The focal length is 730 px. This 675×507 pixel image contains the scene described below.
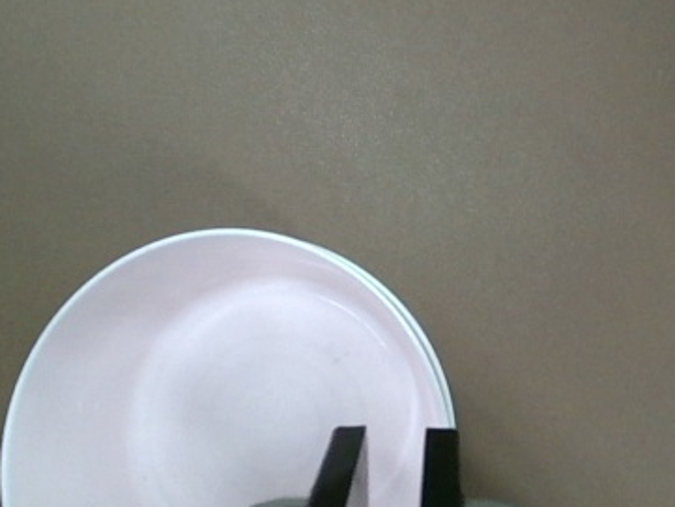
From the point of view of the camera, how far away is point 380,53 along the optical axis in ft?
0.83

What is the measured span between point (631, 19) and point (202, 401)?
0.20 meters

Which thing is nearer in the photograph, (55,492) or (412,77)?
(55,492)

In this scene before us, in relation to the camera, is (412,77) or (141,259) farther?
(412,77)

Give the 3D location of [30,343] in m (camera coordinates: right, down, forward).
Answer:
(-0.100, 0.029, 0.257)

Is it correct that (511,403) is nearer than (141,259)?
No

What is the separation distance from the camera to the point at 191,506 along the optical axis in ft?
0.80

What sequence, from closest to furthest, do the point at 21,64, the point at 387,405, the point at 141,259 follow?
the point at 141,259, the point at 387,405, the point at 21,64

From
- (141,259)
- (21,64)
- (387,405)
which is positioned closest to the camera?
(141,259)

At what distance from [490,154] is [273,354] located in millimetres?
100

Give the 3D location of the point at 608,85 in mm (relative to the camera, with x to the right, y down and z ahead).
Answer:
(97, -60, 246)

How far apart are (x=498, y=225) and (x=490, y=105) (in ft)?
0.14

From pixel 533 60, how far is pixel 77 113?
0.16 meters

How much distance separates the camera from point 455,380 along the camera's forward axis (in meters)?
0.25

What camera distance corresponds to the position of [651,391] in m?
0.24

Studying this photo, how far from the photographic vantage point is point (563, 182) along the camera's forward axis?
9.71 inches

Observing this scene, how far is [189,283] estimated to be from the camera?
227 mm

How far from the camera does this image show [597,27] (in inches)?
9.71

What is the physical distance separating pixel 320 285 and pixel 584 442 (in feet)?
0.35

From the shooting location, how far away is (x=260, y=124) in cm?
25.4

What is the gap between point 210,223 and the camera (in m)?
0.25

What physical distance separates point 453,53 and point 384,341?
0.10 meters

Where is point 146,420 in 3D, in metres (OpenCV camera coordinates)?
(-0.059, 0.052, 0.242)
